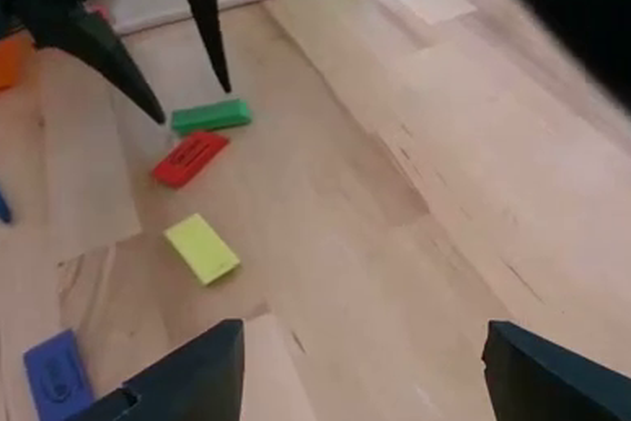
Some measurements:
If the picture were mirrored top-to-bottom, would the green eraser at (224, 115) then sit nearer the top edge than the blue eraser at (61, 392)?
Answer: no
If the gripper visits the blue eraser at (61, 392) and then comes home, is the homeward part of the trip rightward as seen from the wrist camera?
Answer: yes
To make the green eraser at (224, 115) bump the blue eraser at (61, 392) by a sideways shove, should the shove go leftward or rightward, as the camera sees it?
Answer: leftward
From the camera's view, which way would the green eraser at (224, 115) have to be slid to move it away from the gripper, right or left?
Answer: left
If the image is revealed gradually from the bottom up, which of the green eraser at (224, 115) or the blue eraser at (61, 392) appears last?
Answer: the green eraser
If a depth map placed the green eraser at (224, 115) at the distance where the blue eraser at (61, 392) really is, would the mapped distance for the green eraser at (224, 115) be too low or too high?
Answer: too low
